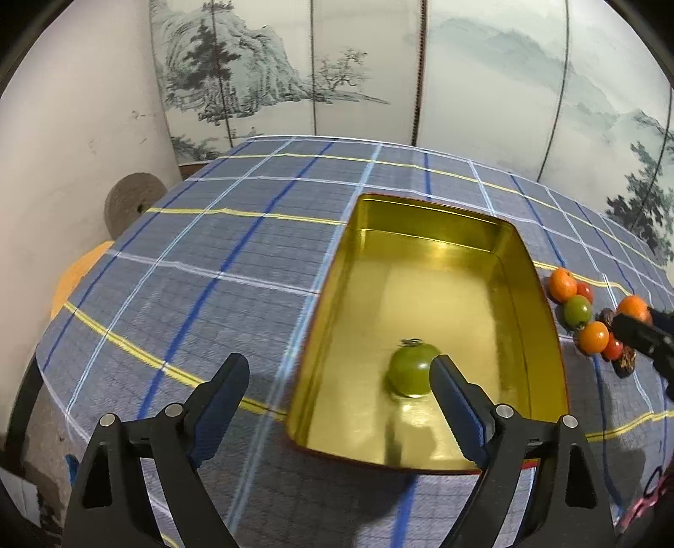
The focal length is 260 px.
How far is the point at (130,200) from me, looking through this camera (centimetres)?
The point at (130,200) sits about 105.6 centimetres away.
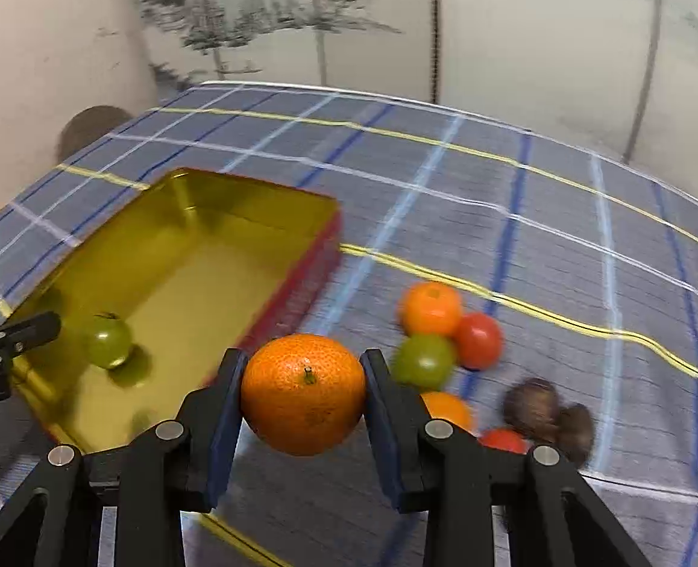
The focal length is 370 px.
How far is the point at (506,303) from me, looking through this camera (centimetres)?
The point at (506,303) sits about 25.5 centimetres away.
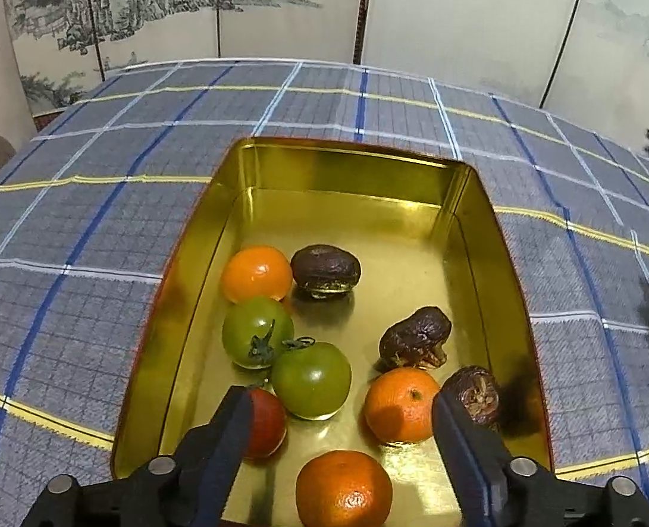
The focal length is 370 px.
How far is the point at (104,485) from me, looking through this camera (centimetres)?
The point at (104,485) sits about 6.4 centimetres away.
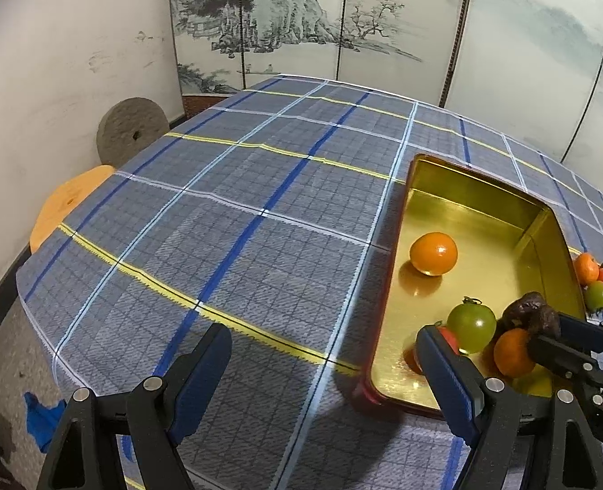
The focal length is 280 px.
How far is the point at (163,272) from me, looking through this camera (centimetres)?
The point at (163,272) sits about 21.3 centimetres away.
